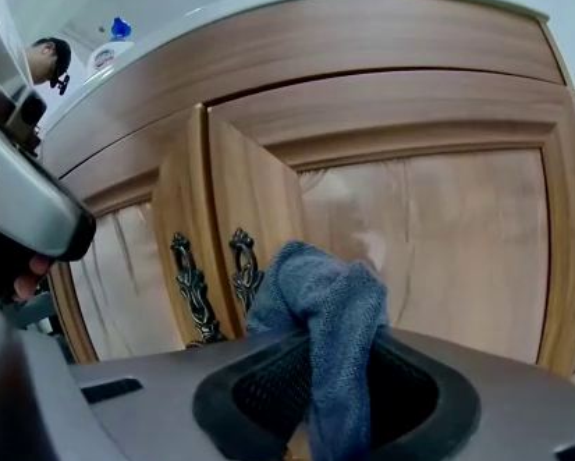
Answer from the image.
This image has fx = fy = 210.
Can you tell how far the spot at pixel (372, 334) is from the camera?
It's roughly 7.1 centimetres from the lens.
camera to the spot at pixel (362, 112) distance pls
Looks like 10.0 centimetres.
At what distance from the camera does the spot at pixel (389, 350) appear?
6.8 centimetres or so.
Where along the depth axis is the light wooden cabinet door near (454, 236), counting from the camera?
That's 9.6 centimetres.
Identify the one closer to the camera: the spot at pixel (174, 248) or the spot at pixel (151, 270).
The spot at pixel (174, 248) is closest.
